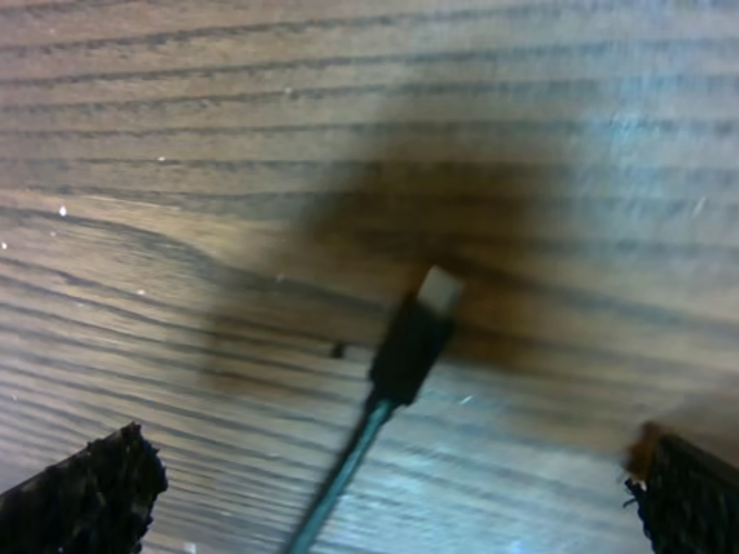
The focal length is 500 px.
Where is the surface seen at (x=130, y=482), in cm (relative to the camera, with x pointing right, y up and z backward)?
(-4.1, -3.5, -8.8)

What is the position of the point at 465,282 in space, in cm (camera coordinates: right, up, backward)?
(2.0, -0.1, -10.1)

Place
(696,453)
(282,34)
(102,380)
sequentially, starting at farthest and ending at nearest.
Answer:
(102,380)
(282,34)
(696,453)

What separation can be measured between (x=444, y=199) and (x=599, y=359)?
4.5 cm

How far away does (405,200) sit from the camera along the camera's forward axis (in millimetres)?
102

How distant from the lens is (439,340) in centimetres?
10.5

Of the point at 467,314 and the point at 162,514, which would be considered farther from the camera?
the point at 162,514

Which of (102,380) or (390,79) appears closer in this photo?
(390,79)

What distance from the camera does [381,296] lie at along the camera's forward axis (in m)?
0.106

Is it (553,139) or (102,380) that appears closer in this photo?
(553,139)

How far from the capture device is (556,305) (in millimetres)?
98

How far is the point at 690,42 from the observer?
84mm

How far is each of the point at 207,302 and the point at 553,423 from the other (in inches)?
3.18

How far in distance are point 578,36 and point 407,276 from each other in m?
0.056

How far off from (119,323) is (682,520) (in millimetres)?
124

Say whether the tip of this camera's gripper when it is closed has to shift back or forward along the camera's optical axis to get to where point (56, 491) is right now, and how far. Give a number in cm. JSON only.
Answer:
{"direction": "back", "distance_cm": 2.3}

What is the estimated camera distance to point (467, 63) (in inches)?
3.72

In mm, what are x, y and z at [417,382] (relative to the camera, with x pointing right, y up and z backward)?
(11, -23, -108)

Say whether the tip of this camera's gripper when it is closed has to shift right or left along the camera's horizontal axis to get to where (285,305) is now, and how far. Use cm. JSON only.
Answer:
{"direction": "left", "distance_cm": 2.5}

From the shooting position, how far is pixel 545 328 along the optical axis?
9.9 cm

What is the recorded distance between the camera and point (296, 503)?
0.394 feet

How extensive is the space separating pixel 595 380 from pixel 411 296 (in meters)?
0.041

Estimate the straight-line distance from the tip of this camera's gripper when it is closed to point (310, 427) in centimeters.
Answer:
2.9

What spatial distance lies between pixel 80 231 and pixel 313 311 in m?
0.059

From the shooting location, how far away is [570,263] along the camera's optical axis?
96mm

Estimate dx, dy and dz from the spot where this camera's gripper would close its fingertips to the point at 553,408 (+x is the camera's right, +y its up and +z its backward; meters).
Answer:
(0.031, 0.007, -0.007)

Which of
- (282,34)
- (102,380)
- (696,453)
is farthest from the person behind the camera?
(102,380)
